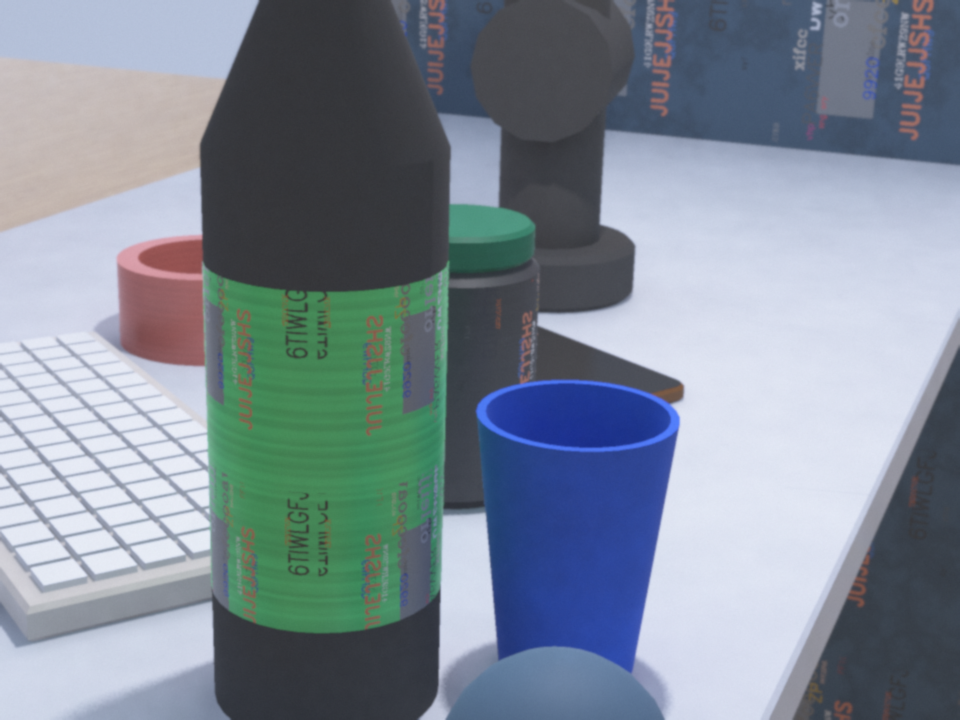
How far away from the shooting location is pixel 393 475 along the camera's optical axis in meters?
0.488

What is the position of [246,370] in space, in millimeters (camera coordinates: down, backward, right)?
(3, -476, -69)

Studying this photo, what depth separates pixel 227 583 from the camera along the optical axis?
50.6 centimetres

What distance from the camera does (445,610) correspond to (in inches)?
23.57

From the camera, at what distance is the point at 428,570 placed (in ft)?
1.682

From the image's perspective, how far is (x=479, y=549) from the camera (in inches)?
25.59

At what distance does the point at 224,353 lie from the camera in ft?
1.576

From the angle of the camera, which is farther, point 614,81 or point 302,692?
point 614,81

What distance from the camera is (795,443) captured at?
774 millimetres

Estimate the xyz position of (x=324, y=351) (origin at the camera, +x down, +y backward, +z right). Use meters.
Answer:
(-0.002, -0.467, -0.045)

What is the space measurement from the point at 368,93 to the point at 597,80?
487mm

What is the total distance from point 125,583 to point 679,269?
57.8 cm

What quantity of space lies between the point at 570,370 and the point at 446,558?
22.3cm

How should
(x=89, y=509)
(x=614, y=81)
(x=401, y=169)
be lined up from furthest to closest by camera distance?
1. (x=614, y=81)
2. (x=89, y=509)
3. (x=401, y=169)

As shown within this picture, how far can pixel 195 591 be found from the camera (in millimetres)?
595

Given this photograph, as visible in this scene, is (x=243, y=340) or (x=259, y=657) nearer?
(x=243, y=340)

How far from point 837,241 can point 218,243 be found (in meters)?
0.771
